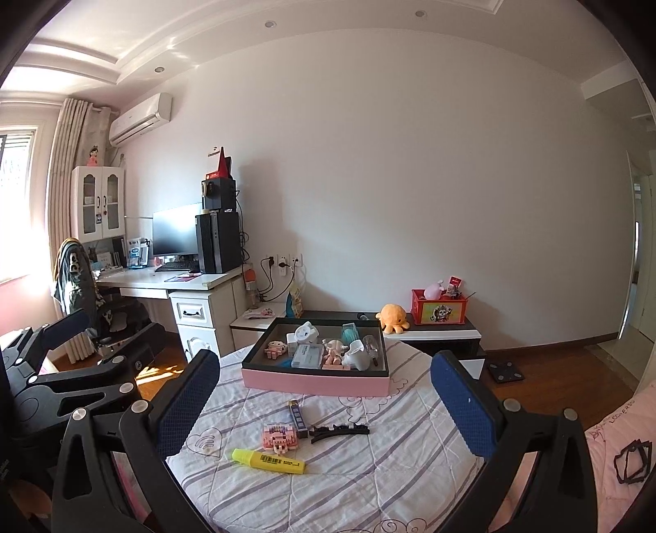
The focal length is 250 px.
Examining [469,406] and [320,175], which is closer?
[469,406]

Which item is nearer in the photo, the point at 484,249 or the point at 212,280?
the point at 212,280

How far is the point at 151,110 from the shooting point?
4.607 feet

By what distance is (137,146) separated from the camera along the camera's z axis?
1.689m

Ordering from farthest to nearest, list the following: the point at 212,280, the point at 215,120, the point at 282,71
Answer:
the point at 215,120 → the point at 282,71 → the point at 212,280

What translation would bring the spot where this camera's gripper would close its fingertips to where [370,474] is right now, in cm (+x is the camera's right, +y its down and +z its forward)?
(6.1, 21.8, 12.9)

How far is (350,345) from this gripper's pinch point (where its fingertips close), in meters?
0.423

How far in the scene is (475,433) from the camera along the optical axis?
64mm

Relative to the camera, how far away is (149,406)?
0.062 meters

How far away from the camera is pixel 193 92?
1499mm

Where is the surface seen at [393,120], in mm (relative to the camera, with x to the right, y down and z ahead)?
(460, -1054, 1373)

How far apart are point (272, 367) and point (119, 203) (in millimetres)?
2509

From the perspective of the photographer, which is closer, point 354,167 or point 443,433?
point 443,433

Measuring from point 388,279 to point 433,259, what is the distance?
1.060 feet

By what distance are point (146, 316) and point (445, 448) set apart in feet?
6.819

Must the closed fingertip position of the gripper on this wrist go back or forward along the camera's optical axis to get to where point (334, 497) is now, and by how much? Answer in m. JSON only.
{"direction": "forward", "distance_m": 0.094}

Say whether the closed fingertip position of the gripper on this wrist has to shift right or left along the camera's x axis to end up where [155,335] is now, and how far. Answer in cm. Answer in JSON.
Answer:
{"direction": "left", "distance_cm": 10.2}

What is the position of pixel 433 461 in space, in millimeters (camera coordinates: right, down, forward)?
(153, 251, 260)

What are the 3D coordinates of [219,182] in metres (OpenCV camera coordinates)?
(-0.624, -0.592, 1.353)

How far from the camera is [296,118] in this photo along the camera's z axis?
4.801 ft

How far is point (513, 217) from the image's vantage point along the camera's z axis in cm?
135.9

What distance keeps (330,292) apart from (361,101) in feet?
4.386

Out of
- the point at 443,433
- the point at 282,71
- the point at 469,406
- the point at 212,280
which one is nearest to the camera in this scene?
the point at 469,406

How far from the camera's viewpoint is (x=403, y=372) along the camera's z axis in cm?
49.1

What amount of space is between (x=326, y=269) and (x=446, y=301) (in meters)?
0.783

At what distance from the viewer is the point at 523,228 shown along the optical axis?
1.358 m

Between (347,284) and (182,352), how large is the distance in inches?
57.80
